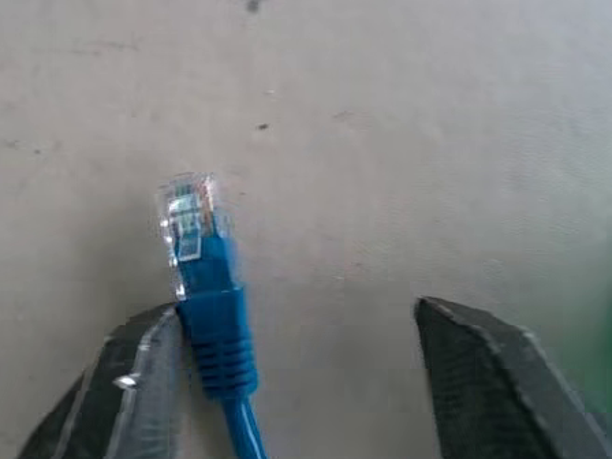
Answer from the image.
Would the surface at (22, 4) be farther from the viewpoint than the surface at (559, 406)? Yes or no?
yes
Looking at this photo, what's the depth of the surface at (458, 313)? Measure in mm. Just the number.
97
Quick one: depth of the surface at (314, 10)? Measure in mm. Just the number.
116
